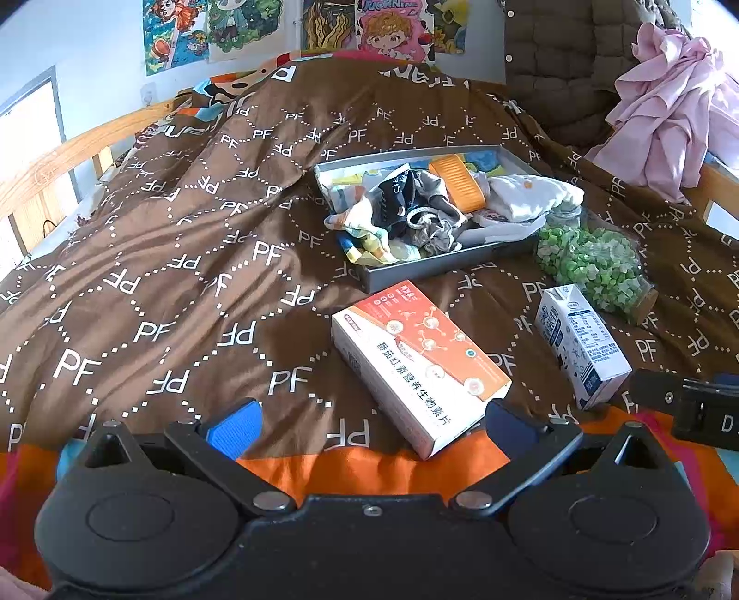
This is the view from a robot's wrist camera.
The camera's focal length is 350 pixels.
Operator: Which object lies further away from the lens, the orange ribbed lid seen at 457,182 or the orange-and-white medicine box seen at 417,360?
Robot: the orange ribbed lid
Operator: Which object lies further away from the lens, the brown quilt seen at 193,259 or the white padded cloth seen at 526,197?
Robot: the white padded cloth
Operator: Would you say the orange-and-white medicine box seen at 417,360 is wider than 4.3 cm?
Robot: yes
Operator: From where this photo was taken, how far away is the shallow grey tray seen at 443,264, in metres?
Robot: 0.383 m
